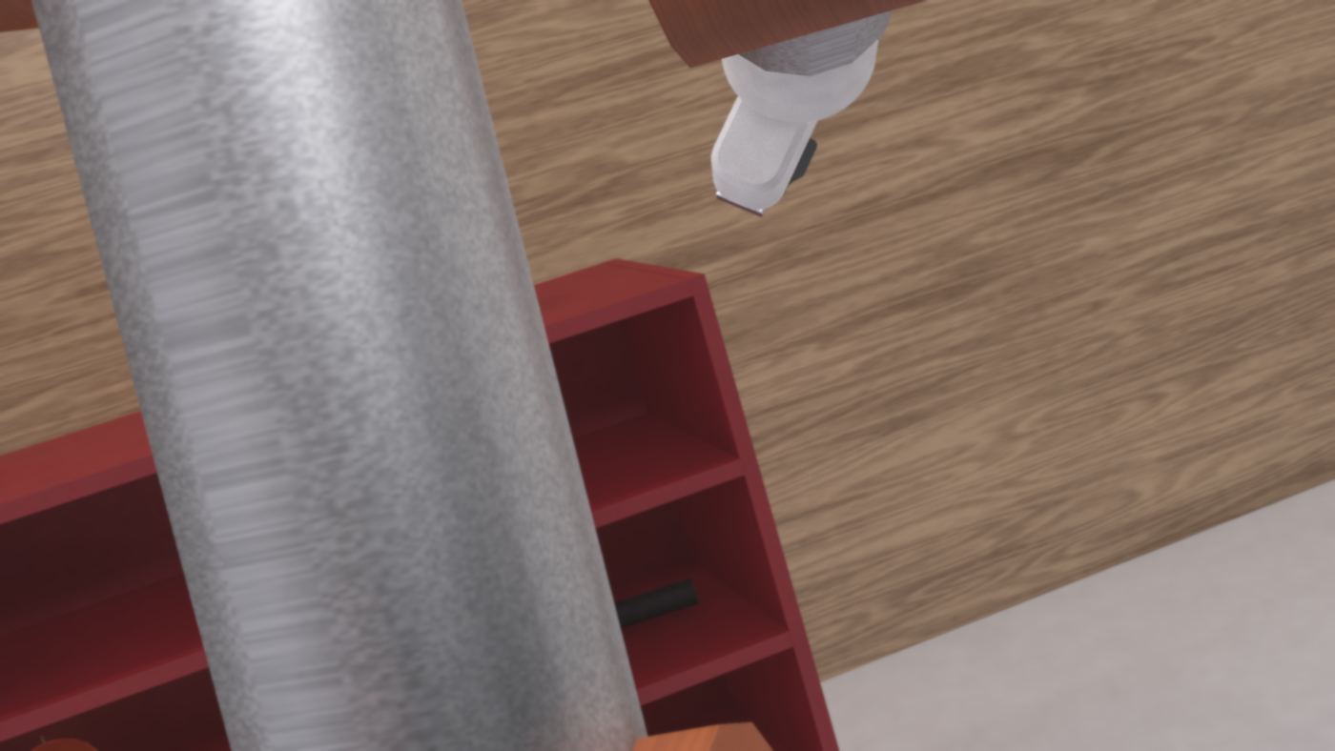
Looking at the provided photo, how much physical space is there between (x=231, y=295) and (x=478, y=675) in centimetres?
7.0

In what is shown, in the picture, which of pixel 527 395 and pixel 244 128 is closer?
pixel 244 128

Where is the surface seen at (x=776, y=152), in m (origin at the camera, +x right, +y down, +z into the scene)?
(0.043, -0.087, 0.655)

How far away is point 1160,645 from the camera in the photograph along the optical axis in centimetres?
237.0

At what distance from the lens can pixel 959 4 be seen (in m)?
2.526

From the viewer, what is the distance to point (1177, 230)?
8.761ft

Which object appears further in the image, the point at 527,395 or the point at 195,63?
the point at 527,395

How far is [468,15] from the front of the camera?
2.327 m

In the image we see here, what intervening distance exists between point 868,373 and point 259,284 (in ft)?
7.620

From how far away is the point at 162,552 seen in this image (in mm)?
1576

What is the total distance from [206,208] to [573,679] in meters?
0.095

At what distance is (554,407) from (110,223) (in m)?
0.079

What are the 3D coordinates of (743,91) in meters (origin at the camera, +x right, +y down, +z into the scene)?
(0.029, -0.110, 0.646)

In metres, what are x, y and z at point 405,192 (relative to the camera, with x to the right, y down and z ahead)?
(-0.041, -0.029, 0.264)

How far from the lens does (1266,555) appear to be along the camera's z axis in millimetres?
2576

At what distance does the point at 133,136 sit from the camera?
26.0 centimetres

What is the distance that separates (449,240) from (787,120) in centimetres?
40.0

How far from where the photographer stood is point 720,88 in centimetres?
243.7

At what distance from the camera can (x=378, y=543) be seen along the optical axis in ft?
0.853

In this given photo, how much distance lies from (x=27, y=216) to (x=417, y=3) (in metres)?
2.090
